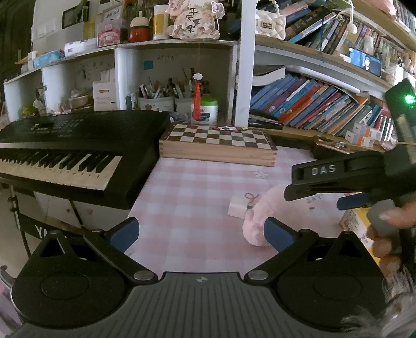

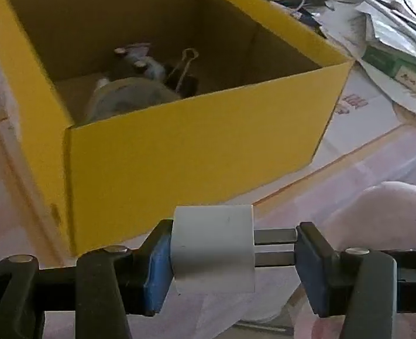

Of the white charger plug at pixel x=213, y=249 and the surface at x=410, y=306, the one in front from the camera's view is the surface at x=410, y=306.
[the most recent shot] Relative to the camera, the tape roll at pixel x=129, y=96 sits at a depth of 32.3 cm.
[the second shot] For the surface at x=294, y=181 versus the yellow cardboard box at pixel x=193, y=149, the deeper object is the surface at x=294, y=181.
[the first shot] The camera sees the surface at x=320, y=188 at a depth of 14.4 cm.
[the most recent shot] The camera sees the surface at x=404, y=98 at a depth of 54.1 cm.
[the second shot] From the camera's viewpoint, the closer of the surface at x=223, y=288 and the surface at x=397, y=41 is the surface at x=223, y=288.
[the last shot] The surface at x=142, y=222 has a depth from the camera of 30.4 cm.
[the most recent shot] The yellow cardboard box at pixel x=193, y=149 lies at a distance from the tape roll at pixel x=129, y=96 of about 7.7 cm.
